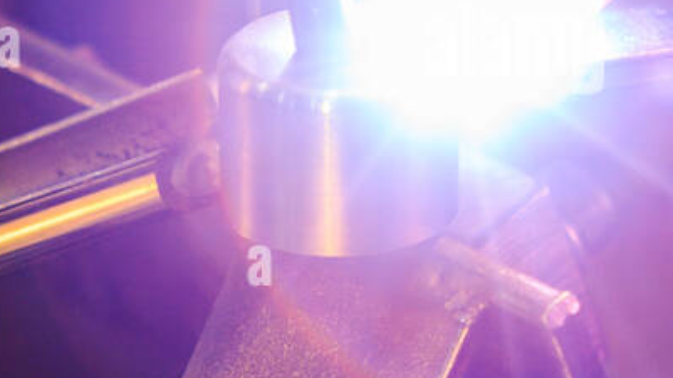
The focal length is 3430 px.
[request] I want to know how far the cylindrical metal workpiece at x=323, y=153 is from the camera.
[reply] The distance between the camera and the cylindrical metal workpiece at x=323, y=153 comes out to 377 millimeters.
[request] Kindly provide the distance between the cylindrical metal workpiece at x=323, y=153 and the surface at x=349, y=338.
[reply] From the cylindrical metal workpiece at x=323, y=153 to the surface at x=349, y=338 it is 32 millimeters.
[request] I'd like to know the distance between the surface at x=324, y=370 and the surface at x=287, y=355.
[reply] From the surface at x=324, y=370 to the surface at x=287, y=355 it is 6 millimeters.
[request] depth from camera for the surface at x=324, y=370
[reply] The camera sees the surface at x=324, y=370 at a depth of 400 millimeters.
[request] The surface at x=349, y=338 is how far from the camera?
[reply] The range from the camera to the surface at x=349, y=338 is 400 millimeters.
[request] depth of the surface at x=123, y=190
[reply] The depth of the surface at x=123, y=190 is 411 millimeters.
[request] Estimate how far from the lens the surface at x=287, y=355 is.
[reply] The distance from the camera to the surface at x=287, y=355 is 403 millimeters.
